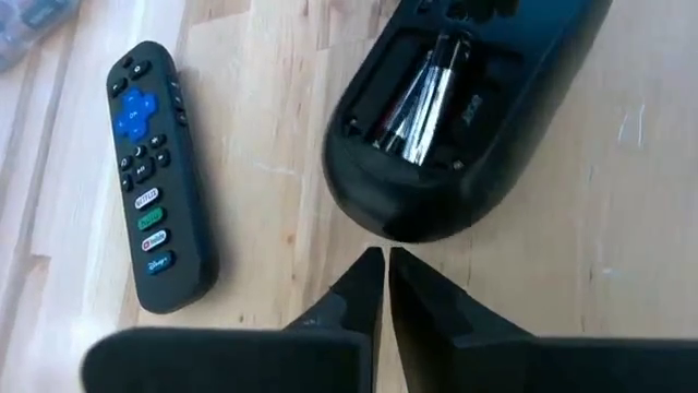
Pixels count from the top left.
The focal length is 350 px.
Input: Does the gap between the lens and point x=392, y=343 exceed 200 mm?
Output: No
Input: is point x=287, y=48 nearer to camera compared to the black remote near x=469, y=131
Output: No
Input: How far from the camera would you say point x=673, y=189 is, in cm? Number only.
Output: 9.9
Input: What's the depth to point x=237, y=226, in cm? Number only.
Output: 15.9
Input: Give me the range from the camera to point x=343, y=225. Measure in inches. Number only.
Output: 5.5
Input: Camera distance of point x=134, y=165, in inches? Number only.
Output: 6.6
